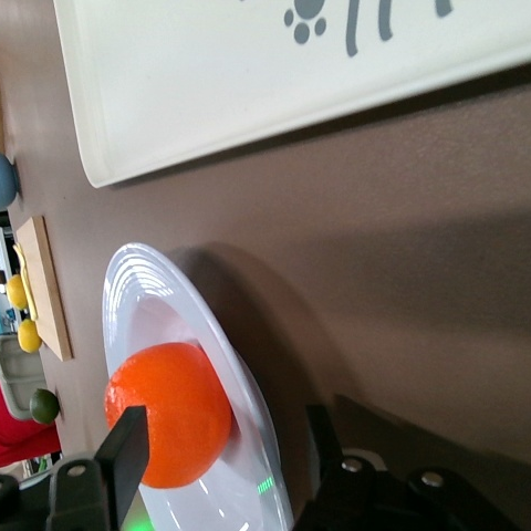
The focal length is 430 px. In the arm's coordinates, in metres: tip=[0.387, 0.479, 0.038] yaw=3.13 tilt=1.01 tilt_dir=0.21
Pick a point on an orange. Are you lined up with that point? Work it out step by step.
Orange: pixel (170, 378)
Spot straight below the gripper: (238, 417)
Gap right in the picture ~ -0.053 m
Gap up in the picture ~ -0.009 m (as if seen from straight overhead; perspective puts the point's pixel above the landing spot)
Picture right, in the arm's axes = (cos(yaw), sin(yaw)) = (cos(3.13), sin(3.13)) = (-1.000, 0.012)
Picture up, in the arm's axes = (-sin(yaw), cos(yaw)) = (-0.012, -1.000)
Move = gap right * picture right + gap up * picture up = -0.053 * (-1.000, 0.012) + (-0.009) * (-0.012, -1.000) = (0.053, 0.008) m
New position = tip + move = (0.387, 0.479) + (0.053, 0.008) = (0.440, 0.487) m
Length of the move = sqrt(0.053**2 + 0.008**2) = 0.054 m
Lined up (within 0.02 m)? 0.054 >= 0.02, so no
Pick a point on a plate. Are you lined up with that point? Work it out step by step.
Plate: pixel (148, 299)
Spot straight below the gripper: (238, 417)
Gap right in the picture ~ -0.103 m
Gap up in the picture ~ 0.015 m
Picture right, in the arm's axes = (cos(yaw), sin(yaw)) = (cos(3.13), sin(3.13)) = (-1.000, 0.012)
Picture up, in the arm's axes = (-sin(yaw), cos(yaw)) = (-0.012, -1.000)
Move = gap right * picture right + gap up * picture up = -0.103 * (-1.000, 0.012) + 0.015 * (-0.012, -1.000) = (0.103, -0.016) m
New position = tip + move = (0.387, 0.479) + (0.103, -0.016) = (0.490, 0.463) m
Length of the move = sqrt(0.103**2 + (-0.016)**2) = 0.104 m
Lined up (within 0.02 m)? 0.104 >= 0.02, so no
